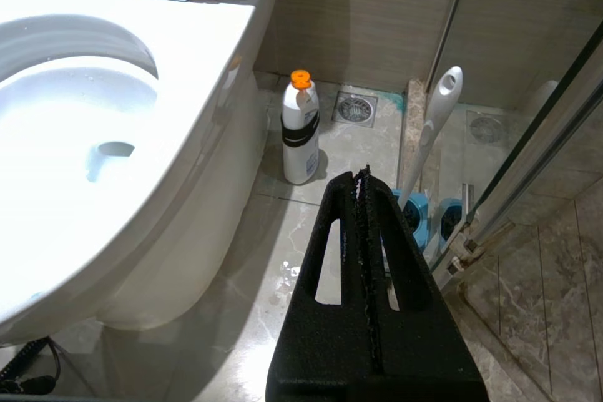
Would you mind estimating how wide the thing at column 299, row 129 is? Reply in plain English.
The thing at column 299, row 129 is roughly 68 millimetres across.
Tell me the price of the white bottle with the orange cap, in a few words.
Can't tell from the photo.
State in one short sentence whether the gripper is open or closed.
The gripper is closed.
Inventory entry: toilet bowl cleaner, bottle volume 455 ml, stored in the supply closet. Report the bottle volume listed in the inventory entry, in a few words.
455 ml
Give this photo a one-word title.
Bathroom
